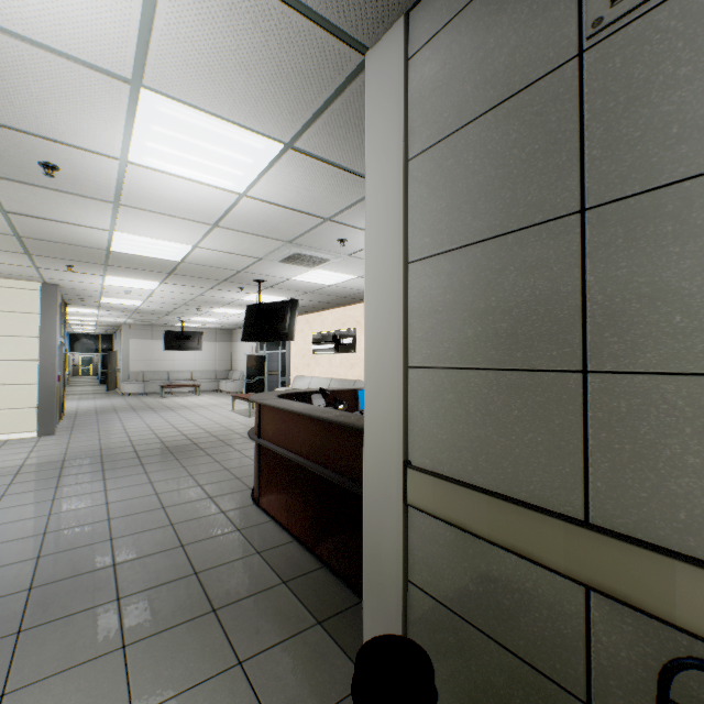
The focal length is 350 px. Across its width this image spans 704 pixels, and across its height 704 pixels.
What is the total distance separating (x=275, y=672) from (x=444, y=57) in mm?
3077

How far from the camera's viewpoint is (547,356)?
1.14 metres

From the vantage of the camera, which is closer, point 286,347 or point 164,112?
point 164,112

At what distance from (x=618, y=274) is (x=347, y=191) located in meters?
2.89

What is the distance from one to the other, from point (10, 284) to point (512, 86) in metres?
9.74

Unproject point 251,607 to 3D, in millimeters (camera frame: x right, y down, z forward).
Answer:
(-671, 1704, 2346)

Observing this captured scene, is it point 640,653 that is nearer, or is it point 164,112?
point 640,653

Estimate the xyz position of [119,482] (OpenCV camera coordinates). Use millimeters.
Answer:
(-3121, 1749, 4723)

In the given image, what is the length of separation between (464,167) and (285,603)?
2.79 m

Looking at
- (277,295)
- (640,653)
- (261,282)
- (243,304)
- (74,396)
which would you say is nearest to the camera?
(640,653)

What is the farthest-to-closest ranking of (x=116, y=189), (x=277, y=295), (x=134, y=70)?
(x=277, y=295) > (x=116, y=189) > (x=134, y=70)

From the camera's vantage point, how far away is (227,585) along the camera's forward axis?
101 inches

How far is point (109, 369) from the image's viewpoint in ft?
58.5

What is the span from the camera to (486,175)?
1330mm

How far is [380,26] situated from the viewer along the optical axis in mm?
1731

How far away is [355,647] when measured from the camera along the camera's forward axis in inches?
79.7

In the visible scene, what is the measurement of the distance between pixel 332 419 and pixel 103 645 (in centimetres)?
186

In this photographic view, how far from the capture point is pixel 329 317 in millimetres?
11422

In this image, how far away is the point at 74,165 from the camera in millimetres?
2986

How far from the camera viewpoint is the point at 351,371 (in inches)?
409

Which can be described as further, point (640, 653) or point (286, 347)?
point (286, 347)

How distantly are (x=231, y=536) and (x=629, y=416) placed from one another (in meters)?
3.38

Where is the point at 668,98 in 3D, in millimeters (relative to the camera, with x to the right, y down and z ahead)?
(819, -657, 912)
